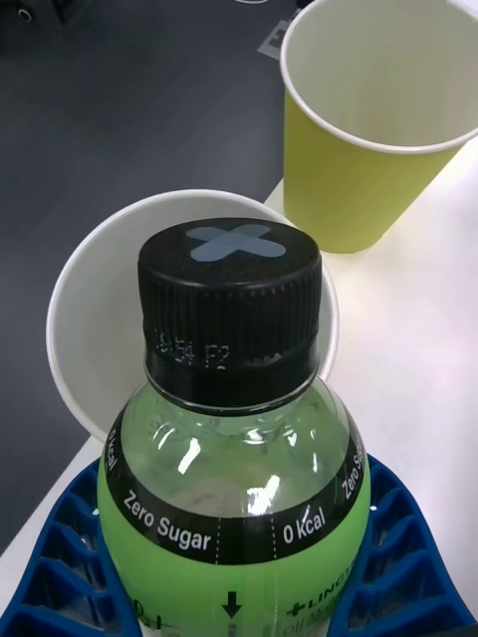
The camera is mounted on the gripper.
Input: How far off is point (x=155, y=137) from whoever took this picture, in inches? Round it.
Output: 61
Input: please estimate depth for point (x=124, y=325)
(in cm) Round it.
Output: 40
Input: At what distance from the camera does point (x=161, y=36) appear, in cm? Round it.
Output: 175
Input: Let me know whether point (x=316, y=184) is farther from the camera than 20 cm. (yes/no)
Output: yes
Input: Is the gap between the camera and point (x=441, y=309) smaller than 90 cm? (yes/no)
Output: yes
